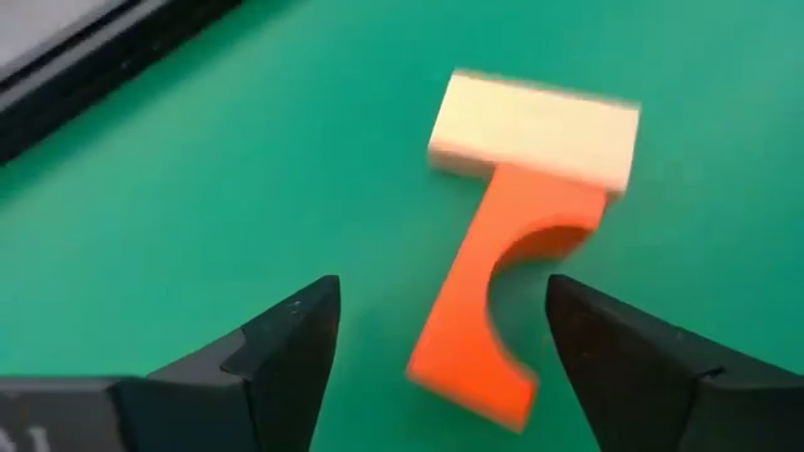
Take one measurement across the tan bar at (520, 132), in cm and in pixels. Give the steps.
Real size: about 5.5 cm
Edge pixels: (436, 117), (634, 153)
Size in the image = sqrt((634 - 436)^2 + (153 - 117)^2) = 201 px
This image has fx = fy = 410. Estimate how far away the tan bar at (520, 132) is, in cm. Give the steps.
Depth = focal length * real size / size in the image = 410 * 5.5 / 201 = 11.2 cm
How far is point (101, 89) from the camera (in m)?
0.161
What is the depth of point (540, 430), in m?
0.110
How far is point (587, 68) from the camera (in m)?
0.141
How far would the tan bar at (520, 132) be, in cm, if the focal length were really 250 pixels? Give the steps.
Depth = focal length * real size / size in the image = 250 * 5.5 / 201 = 6.8 cm
